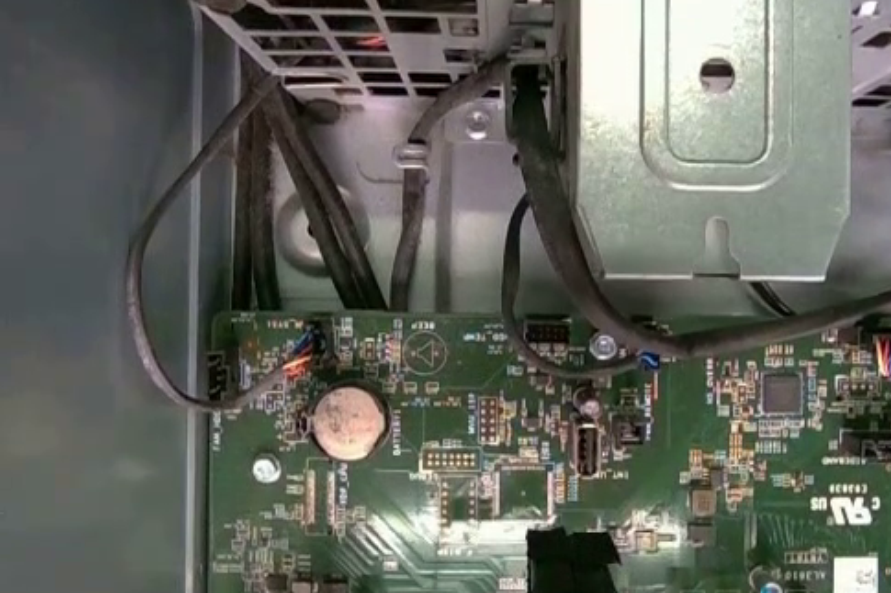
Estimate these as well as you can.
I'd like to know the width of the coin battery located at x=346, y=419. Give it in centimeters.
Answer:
2.2 centimeters
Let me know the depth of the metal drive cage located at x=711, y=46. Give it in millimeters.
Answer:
126 millimeters
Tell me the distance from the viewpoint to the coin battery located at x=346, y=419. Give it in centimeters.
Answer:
19.8 centimeters
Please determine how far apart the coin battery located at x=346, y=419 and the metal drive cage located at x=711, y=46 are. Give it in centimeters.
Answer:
13.4 centimeters
